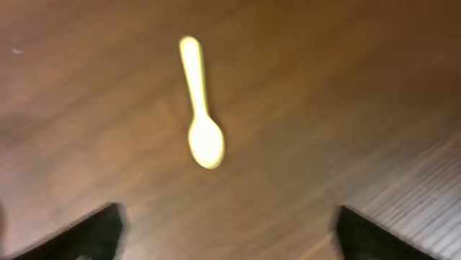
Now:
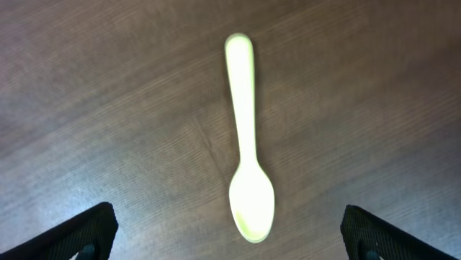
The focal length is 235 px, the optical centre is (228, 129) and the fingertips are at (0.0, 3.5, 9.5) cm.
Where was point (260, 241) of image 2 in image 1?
[213, 168]
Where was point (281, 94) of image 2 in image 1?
[222, 73]
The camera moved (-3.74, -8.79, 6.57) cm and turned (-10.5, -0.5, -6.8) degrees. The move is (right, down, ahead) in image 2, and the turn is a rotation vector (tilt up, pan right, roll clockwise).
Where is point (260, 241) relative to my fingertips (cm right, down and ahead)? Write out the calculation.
Same point in image 1: (213, 168)
Lens distortion: small
Without the rotation = (213, 168) rotated by (10.5, 0.5, 6.8) degrees = (213, 123)
Shift in y = 123 - 241 = -118 px
Pixels from centre = 123 - 129 = -6 px
Depth = (focal length × move down - pixels from centre × move ahead) / shift = (235 × (-8.79) - (-6) × 6.57) / (-118) = (-2065.65 - (-39.42)) / (-118) = -2026.23 / (-118) = 17.2 cm
Right of the camera = (x - centre x) × depth / focal length = (260 - 228) × 17.2 / 235 = 2.3 cm
Down from the camera = (y - centre y) × depth / focal length = (241 - 129) × 17.2 / 235 = 8.2 cm
Offset = (right, down, depth) - fingertips = (2.3, 8.2, 17.2) - (0.0, 3.5, 9.5) = (2.3, 4.7, 7.7) cm
Would the fingertips close on that exact spot? no
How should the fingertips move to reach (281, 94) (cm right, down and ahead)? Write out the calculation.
Same point in image 1: (222, 73)
Lens distortion: small
Without the rotation = (222, 73) rotated by (10.5, 0.5, 6.8) degrees = (234, 25)
Shift in y = 25 - 94 = -69 px
Pixels from centre = 25 - 129 = -104 px
Depth = (focal length × move down - pixels from centre × move ahead) / shift = (235 × (-8.79) - (-104) × 6.57) / (-69) = (-2065.65 - (-683.28)) / (-69) = -1382.37 / (-69) = 20.0 cm
Right of the camera = (x - centre x) × depth / focal length = (281 - 228) × 20.0 / 235 = 4.5 cm
Down from the camera = (y - centre y) × depth / focal length = (94 - 129) × 20.0 / 235 = -3.0 cm
Offset = (right, down, depth) - fingertips = (4.5, -3.0, 20.0) - (0.0, 3.5, 9.5) = (4.5, -6.5, 10.5) cm
Would the fingertips close on that exact spot? no
